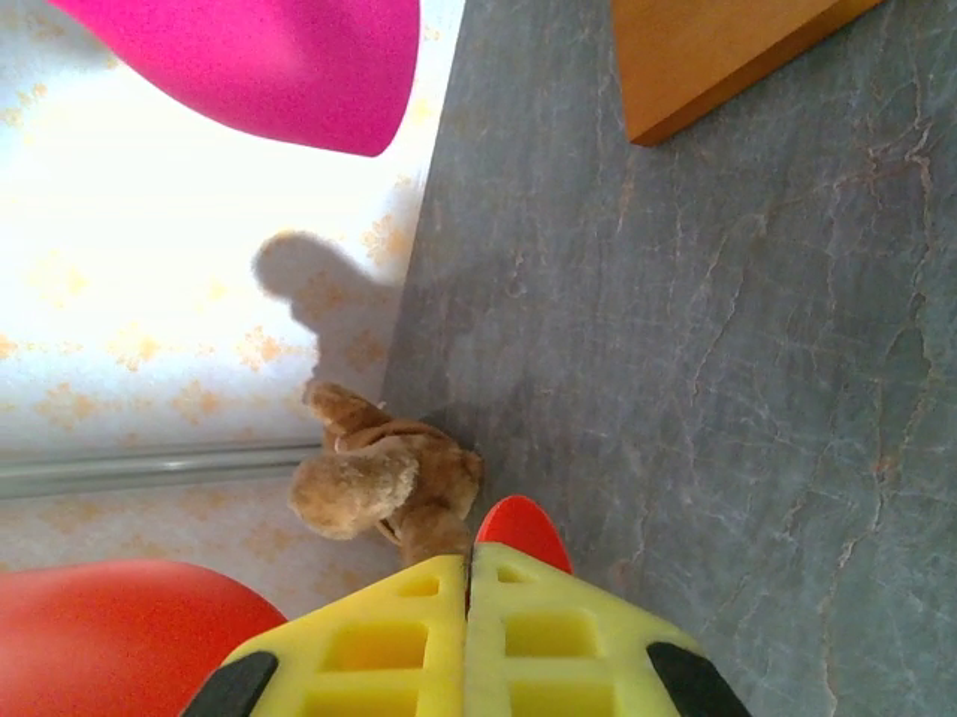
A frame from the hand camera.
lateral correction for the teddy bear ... left
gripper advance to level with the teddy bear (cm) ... 28.9
